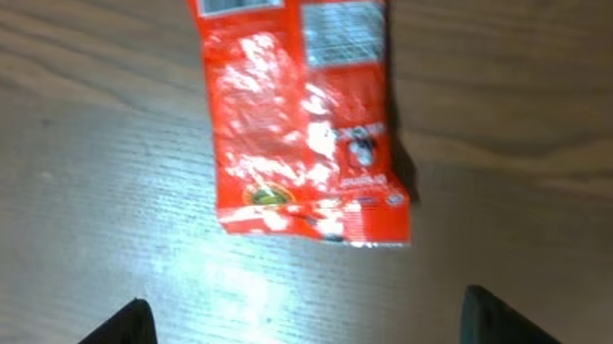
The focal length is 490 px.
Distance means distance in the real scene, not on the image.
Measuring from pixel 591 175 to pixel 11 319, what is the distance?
1.305ft

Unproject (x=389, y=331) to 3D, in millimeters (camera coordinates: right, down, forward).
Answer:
(56, 107, 332)

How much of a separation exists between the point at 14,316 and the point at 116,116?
17.4cm

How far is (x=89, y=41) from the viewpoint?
0.279 metres

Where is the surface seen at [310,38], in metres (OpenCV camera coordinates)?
(0.002, -0.070, 0.252)

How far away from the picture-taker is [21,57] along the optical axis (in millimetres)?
284

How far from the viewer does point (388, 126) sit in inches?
11.27

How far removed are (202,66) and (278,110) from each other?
57 millimetres

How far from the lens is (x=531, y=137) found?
28.4cm

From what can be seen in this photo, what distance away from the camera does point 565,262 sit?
0.309m

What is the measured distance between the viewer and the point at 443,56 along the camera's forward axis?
27.2 centimetres

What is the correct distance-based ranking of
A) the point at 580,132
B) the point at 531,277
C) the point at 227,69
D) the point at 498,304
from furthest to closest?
the point at 531,277 → the point at 580,132 → the point at 227,69 → the point at 498,304

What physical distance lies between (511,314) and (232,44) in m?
0.210

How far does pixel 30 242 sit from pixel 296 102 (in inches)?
8.27

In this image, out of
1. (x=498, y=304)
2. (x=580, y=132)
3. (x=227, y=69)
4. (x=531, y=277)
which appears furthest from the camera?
(x=531, y=277)

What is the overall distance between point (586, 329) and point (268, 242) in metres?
0.216

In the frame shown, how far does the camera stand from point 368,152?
0.873 ft

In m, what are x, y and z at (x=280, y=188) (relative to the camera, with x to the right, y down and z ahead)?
(-0.015, 0.009, 0.275)

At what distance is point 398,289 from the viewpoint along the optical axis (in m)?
0.321

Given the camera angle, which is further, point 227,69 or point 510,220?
point 510,220

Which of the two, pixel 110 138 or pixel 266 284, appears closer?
pixel 110 138

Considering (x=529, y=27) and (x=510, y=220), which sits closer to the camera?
(x=529, y=27)

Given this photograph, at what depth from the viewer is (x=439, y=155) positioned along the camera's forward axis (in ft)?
0.953
